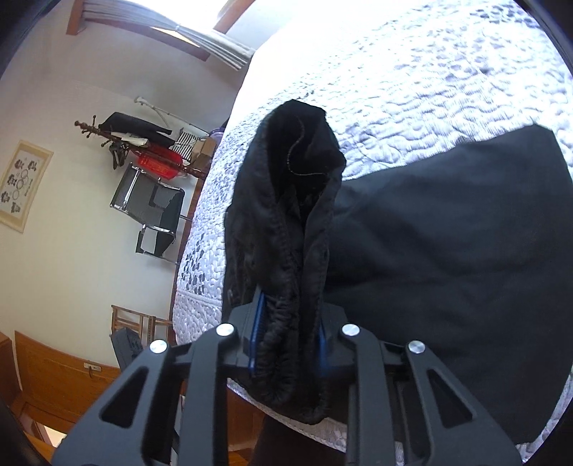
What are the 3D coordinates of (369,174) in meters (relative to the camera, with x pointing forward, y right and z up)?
(0.162, 0.064, 0.048)

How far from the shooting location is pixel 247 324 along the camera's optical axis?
0.287ft

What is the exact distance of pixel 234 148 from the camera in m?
0.655

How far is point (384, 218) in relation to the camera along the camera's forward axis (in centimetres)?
13.5

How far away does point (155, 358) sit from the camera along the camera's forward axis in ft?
0.198

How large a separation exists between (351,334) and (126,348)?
0.910 feet

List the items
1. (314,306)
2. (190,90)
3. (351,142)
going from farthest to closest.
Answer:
(190,90), (351,142), (314,306)

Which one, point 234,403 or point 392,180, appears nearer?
point 392,180

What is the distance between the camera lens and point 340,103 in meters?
0.329

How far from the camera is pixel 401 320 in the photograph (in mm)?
111

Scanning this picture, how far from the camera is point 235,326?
0.086m

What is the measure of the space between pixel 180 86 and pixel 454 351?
271.3 centimetres

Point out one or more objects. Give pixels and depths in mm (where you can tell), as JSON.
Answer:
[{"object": "coat rack", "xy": [89, 128]}, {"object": "black chair", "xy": [150, 212], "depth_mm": 1741}]

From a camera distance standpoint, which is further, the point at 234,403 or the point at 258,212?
the point at 234,403

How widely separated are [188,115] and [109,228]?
158.1 cm

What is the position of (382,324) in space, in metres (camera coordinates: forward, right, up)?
(0.120, 0.059, -0.055)

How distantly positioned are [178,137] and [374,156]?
2.485 metres

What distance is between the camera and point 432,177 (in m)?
0.115
